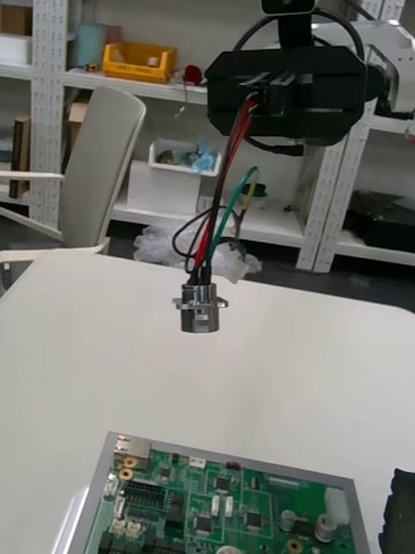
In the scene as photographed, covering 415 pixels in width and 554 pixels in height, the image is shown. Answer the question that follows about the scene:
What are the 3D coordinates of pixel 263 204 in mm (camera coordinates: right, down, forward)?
(354, -468, 3337)

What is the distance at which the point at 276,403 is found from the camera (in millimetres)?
711

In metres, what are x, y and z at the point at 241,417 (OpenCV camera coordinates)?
(0.042, 0.180, 0.680)

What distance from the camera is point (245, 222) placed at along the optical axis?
3.090 metres

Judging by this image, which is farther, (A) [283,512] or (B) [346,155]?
(B) [346,155]

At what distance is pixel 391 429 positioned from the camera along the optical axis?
70.5 centimetres

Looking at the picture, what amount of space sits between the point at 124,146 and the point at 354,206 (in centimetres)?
219.9

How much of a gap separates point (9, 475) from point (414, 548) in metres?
0.525

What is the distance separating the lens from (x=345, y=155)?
9.033 feet

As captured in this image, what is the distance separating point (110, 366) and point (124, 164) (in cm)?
53.0

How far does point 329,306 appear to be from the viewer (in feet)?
3.242

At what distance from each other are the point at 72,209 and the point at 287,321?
0.679 m

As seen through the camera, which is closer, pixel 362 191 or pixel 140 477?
pixel 140 477

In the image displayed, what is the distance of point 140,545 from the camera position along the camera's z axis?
32.9 centimetres

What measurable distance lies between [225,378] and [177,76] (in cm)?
222.4

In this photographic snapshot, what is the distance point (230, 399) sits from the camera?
703 mm

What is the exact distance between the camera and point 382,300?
285.3cm

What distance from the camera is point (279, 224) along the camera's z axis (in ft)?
10.316

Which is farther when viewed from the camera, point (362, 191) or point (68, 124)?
point (362, 191)

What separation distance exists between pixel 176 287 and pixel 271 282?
193.9 cm

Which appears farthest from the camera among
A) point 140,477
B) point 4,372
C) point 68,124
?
point 68,124

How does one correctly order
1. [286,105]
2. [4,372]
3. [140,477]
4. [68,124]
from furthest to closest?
[68,124]
[4,372]
[140,477]
[286,105]

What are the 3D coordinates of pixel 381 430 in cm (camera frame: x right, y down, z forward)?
(22.6, 20.0, 70.1)
